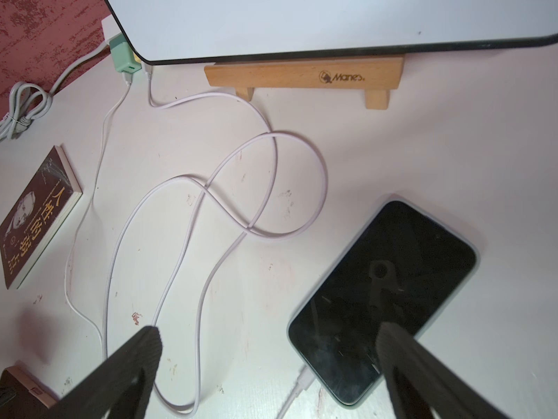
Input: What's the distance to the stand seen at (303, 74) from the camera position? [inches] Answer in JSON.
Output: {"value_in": 8.2}
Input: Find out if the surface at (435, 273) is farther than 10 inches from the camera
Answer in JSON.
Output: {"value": false}
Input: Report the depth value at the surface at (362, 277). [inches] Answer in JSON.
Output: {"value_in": 7.8}
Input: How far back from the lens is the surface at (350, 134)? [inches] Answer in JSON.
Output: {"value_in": 9.4}
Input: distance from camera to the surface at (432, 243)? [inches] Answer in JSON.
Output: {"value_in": 7.3}
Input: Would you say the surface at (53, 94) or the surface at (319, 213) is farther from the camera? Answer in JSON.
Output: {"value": "surface at (53, 94)"}
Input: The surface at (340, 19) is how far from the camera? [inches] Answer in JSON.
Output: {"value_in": 7.3}
